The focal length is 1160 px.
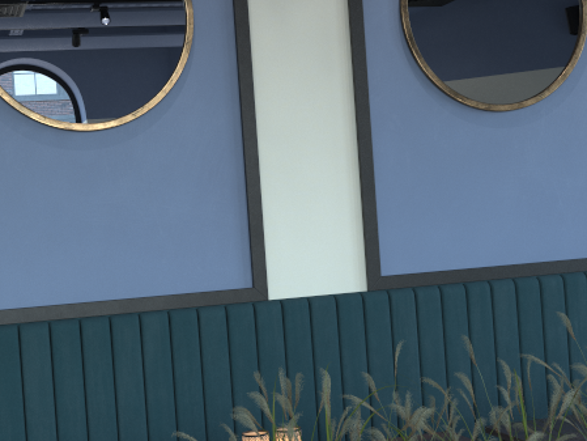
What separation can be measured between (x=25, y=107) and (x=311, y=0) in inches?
47.7

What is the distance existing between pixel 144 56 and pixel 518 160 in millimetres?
1626

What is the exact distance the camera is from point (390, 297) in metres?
4.63

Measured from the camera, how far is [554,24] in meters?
4.92

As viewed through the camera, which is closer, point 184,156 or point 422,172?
point 184,156

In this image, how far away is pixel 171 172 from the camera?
175 inches

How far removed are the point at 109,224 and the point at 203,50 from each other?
0.77 meters

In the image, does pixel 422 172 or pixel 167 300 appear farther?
pixel 422 172

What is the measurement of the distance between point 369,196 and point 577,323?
1045mm

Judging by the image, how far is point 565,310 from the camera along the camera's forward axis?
4868 mm

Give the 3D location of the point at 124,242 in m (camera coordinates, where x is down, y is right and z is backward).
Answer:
(0.08, -0.64, -4.38)

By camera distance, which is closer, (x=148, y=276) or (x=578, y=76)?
(x=148, y=276)

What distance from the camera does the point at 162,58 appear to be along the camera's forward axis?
4.42m

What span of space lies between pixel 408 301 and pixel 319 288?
0.36 meters

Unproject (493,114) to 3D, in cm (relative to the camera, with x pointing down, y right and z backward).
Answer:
(-44, 83, -485)

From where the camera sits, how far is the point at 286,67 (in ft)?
15.0

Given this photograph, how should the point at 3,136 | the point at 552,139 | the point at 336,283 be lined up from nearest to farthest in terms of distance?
the point at 3,136 < the point at 336,283 < the point at 552,139

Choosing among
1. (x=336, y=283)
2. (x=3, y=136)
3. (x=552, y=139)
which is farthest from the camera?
(x=552, y=139)

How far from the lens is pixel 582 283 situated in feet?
16.0

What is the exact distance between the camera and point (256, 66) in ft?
14.9

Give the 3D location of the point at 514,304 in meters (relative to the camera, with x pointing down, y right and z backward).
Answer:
(0.34, 0.90, -4.78)

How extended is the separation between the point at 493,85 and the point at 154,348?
1.78 meters

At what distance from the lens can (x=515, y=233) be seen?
487 cm
